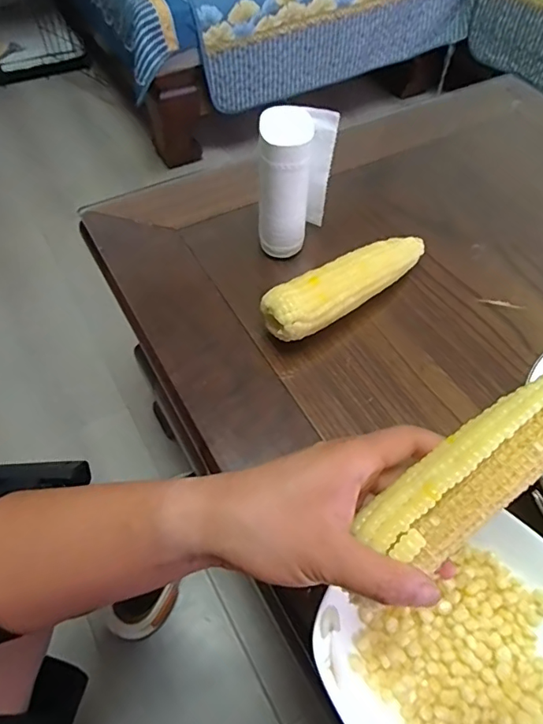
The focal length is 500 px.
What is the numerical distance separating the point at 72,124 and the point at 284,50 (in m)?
0.645

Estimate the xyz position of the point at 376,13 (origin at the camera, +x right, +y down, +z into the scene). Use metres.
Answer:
(0.278, -0.923, 1.288)

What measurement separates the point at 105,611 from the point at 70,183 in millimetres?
1152

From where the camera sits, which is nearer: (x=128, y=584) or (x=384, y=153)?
(x=128, y=584)

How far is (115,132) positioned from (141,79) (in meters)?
0.437

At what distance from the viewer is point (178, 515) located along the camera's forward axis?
263mm

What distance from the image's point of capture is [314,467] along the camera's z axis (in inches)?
10.56

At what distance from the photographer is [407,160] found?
679 mm

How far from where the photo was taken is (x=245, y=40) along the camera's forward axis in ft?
3.864

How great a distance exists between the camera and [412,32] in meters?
1.387

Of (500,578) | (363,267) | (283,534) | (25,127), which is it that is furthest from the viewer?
(25,127)

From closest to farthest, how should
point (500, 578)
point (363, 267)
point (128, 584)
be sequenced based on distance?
point (128, 584) → point (500, 578) → point (363, 267)

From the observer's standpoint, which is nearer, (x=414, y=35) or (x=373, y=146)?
(x=373, y=146)

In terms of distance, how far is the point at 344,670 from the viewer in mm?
315

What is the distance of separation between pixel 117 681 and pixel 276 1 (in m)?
1.400

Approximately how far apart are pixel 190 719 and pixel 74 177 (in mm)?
1334

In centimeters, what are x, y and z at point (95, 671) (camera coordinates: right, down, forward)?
(-26.3, 46.4, 77.0)

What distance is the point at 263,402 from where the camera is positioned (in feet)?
1.545

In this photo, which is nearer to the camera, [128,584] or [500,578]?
[128,584]

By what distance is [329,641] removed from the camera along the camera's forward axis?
0.316 m

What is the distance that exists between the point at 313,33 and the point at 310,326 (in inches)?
44.32

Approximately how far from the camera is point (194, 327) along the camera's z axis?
51.4 centimetres

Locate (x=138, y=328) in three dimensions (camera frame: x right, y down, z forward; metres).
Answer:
(-0.135, -0.035, 0.511)
